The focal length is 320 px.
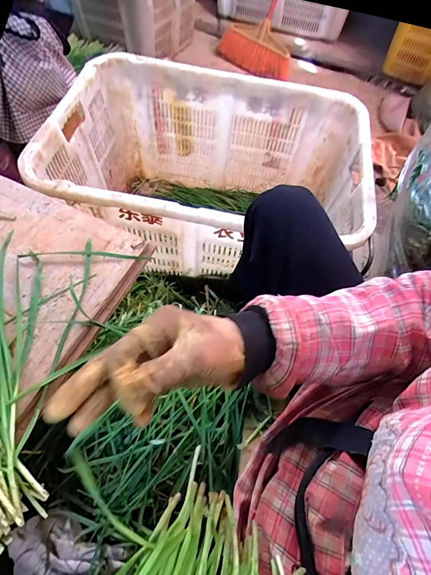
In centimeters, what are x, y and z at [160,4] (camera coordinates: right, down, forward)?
(-20.5, -104.0, 118.5)

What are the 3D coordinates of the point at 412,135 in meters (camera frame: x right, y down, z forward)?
(0.702, -0.544, 1.148)

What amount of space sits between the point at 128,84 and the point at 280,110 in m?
0.40

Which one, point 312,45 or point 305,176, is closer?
point 305,176

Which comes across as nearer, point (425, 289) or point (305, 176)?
point (425, 289)

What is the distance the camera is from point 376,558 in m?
0.20

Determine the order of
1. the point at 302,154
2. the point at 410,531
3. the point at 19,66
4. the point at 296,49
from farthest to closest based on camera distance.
the point at 296,49 → the point at 302,154 → the point at 19,66 → the point at 410,531

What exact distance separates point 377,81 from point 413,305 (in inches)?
61.11

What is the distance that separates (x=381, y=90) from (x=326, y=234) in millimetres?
1376

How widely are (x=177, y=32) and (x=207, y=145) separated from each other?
0.82 metres

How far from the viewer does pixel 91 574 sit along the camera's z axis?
1.557ft

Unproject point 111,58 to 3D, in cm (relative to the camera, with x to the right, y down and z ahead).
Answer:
(-25.2, -55.4, 77.7)

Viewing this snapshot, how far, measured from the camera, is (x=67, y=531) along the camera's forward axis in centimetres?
50.3

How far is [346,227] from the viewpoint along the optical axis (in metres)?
0.66

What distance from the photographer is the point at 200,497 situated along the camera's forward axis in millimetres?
286

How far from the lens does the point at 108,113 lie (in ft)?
2.81

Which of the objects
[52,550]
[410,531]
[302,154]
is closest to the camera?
[410,531]

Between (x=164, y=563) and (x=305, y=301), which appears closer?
(x=164, y=563)

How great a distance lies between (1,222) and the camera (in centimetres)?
48.1

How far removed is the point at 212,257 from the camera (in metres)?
0.70

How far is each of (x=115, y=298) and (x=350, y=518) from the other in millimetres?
357

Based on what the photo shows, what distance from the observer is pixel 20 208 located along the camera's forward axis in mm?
499

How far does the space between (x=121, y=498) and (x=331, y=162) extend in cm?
88.5
